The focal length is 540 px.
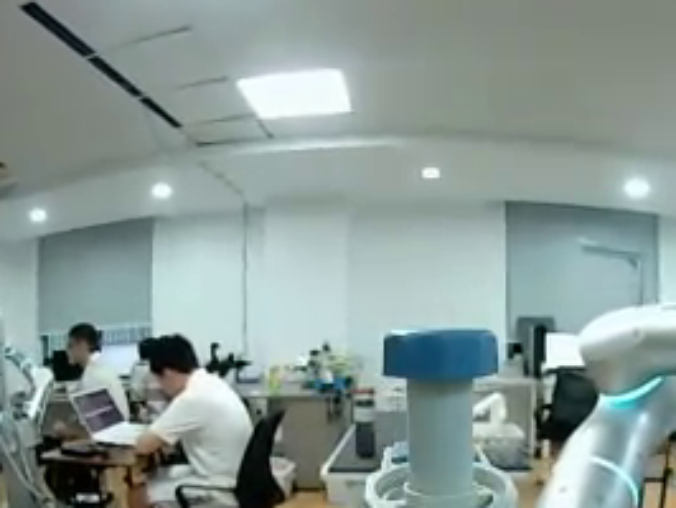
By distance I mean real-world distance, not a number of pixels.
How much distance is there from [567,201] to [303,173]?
8.732 feet

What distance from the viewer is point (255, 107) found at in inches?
128.58

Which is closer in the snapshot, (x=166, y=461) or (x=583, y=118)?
(x=166, y=461)

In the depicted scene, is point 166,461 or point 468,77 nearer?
point 166,461

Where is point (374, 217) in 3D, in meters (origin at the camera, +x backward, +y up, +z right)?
(-5.381, 0.369, 0.354)

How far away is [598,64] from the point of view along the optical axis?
2538 mm

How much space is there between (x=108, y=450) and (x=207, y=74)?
6.523ft

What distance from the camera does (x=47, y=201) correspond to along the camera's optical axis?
449.2 cm

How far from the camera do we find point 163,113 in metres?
3.319

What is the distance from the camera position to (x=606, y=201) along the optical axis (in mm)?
4990

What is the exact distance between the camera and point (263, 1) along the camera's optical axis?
7.209ft

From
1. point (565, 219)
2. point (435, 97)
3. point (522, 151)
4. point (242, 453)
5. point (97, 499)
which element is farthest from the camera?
point (565, 219)

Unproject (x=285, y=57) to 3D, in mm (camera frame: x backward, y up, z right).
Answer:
(-2742, 1062, -304)

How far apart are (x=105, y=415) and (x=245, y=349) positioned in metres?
2.857

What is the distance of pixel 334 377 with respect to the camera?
397.4 centimetres

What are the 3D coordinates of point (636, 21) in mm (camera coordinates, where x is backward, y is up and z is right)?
(-2049, 1172, 1238)

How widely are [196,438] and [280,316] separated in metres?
3.037

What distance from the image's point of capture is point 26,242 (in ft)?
19.055

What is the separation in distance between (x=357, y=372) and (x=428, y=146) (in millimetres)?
1949

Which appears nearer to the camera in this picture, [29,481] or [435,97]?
[29,481]

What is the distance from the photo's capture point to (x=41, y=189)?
4.081 meters

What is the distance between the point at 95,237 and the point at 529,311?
479.7 cm

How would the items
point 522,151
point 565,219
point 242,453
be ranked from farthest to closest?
point 565,219 > point 522,151 > point 242,453
